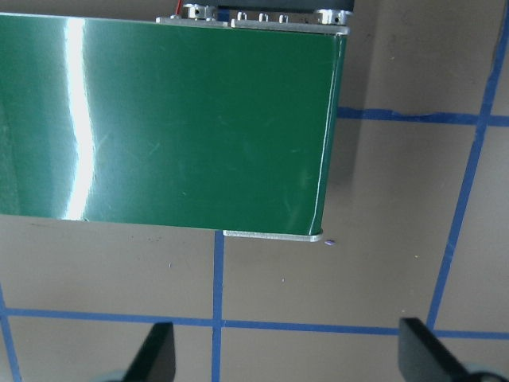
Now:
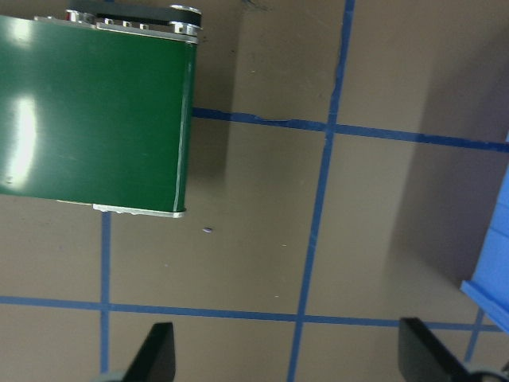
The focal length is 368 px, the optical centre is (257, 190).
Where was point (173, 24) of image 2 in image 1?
[321, 13]
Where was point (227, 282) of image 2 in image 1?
[349, 297]
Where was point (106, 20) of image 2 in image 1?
[239, 14]
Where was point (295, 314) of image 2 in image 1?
hidden
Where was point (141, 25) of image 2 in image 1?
[281, 16]
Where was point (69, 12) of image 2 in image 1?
[188, 7]
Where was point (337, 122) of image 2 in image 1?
[492, 112]
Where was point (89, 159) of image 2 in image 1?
[219, 181]
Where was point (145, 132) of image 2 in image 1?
[283, 147]
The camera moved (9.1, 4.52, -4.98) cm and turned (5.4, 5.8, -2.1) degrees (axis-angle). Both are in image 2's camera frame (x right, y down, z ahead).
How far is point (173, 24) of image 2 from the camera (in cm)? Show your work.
Same point in image 1: (321, 13)
Lens distortion: small
Corrected for the turn = (321, 13) rotated by (-5.4, -5.8, 2.1) degrees = (287, 58)
Parallax in x = 287 − 173 = 114 px
Pixels from centre = 287 − 257 = 30 px
Depth = (focal length × move right − pixels from centre × move ahead) ÷ parallax = (368 × 9.1 − 30 × (-4.98)) ÷ 114 = (3348.8 − (-149.4)) ÷ 114 = 3498.2 ÷ 114 = 30.7 cm
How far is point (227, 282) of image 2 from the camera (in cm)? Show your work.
Same point in image 1: (349, 297)
Lens distortion: small
Corrected for the turn = (349, 297) rotated by (-5.4, -5.8, 2.1) degrees = (308, 336)
Parallax in x = 308 − 227 = 81 px
Pixels from centre = 308 − 257 = 51 px
Depth = (focal length × move right − pixels from centre × move ahead) ÷ parallax = (368 × 9.1 − 51 × (-4.98)) ÷ 81 = (3348.8 − (-253.98)) ÷ 81 = 3602.78 ÷ 81 = 44.5 cm
